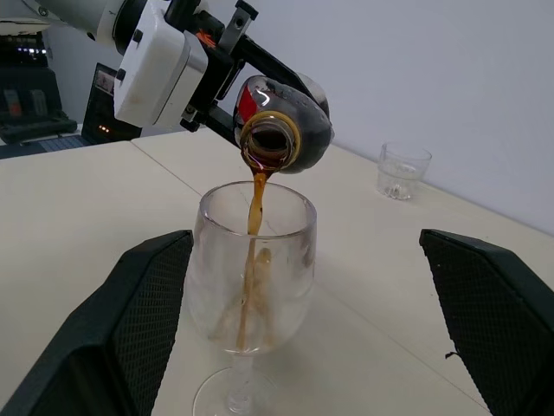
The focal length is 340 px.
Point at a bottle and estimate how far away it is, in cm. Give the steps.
Location: (283, 129)
Endpoints: (283, 85), (283, 172)
Size in the image = 172 - 85 = 87 px
Real size: about 4.1 cm
Depth = focal length * real size / size in the image = 340 * 4.1 / 87 = 16.0 cm
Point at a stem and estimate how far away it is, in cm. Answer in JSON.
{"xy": [239, 399], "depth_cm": 25.9}
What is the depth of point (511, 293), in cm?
6.5
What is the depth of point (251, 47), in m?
0.198
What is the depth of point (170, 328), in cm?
8.1
